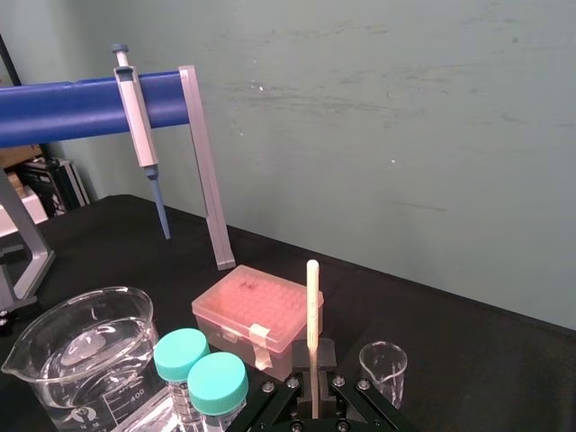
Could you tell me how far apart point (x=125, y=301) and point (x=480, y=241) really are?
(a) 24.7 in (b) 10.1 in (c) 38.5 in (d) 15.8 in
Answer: a
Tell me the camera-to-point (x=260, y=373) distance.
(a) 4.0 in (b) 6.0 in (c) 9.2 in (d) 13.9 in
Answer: d
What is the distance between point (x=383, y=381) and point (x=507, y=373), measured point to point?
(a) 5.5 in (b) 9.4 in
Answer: a
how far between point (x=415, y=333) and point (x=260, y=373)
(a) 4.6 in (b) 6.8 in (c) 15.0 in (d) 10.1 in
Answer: b
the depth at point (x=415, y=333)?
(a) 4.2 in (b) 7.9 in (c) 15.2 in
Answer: c
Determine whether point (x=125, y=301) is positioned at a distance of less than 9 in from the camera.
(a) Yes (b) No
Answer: b
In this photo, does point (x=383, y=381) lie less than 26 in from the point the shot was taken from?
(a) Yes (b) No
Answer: a
